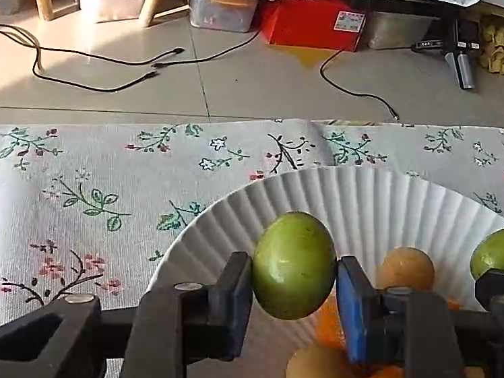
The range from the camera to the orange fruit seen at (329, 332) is 179 millimetres.
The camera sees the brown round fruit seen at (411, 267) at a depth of 202 millimetres.
